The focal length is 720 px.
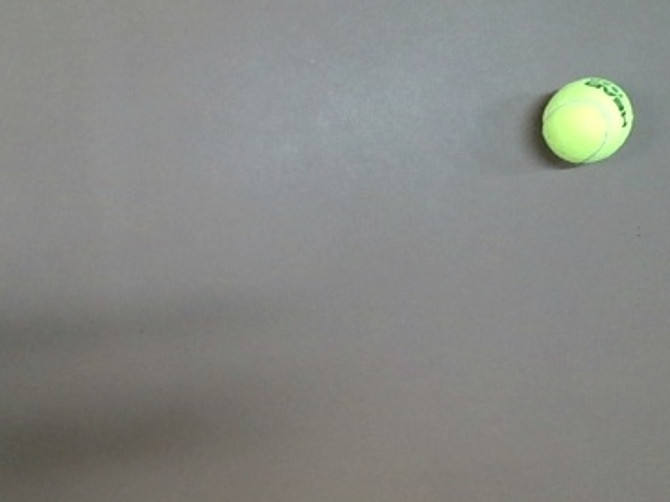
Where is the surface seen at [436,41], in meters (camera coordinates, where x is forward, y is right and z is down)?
(0.632, 0.082, -0.174)

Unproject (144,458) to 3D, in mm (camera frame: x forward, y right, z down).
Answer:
(637, -177, 193)

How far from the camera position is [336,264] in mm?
640

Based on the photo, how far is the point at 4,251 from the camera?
1.995 feet

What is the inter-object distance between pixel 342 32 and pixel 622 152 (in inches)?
10.31

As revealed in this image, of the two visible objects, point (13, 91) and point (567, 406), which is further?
point (567, 406)

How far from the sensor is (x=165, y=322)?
24.73 inches

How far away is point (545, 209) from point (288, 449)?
0.313 metres

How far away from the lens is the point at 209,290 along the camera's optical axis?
2.068ft

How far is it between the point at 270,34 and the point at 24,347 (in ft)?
1.150

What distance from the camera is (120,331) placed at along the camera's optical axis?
0.625m

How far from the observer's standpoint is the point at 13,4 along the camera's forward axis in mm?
592

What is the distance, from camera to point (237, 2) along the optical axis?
2.006ft

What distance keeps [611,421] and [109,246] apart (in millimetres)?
485

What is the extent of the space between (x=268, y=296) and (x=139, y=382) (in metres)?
0.143

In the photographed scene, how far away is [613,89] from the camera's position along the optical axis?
601 millimetres

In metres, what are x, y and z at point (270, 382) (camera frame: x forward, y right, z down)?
(0.643, -0.059, 0.121)

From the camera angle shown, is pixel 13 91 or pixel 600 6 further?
pixel 600 6

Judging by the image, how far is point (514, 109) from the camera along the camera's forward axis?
644mm

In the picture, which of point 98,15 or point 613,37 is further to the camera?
point 613,37

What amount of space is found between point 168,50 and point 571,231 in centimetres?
38.1
